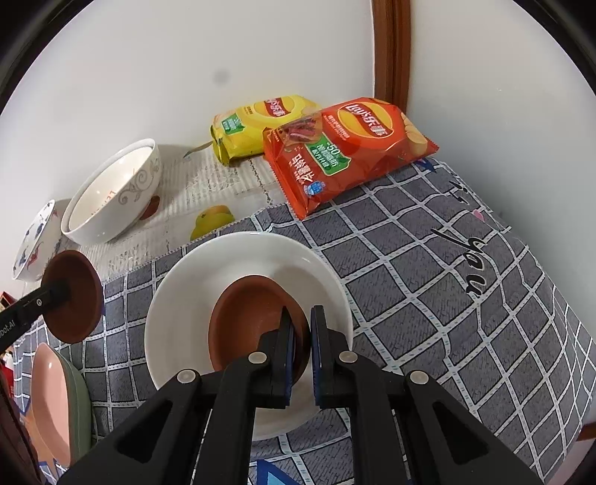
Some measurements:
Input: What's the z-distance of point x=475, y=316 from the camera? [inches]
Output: 5.5 in
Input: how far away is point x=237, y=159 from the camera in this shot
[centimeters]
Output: 30.4 cm
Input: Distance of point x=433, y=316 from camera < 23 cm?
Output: yes
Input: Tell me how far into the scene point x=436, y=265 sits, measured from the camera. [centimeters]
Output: 17.1 cm
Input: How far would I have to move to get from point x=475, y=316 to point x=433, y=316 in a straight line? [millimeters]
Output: 43 mm
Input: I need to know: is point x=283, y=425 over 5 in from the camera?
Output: no
